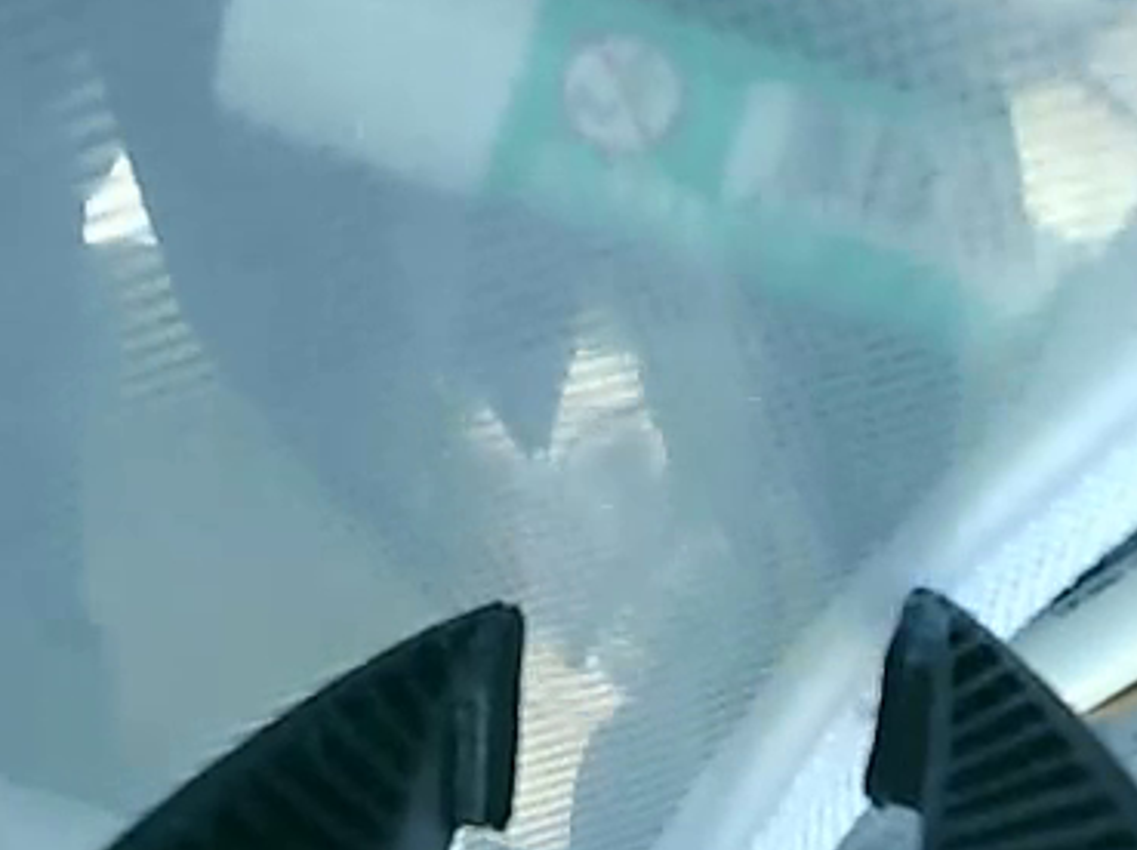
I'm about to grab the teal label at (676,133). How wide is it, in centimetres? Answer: It measures about 2.0 cm.
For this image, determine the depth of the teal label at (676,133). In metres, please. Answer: Looks like 0.124 m.
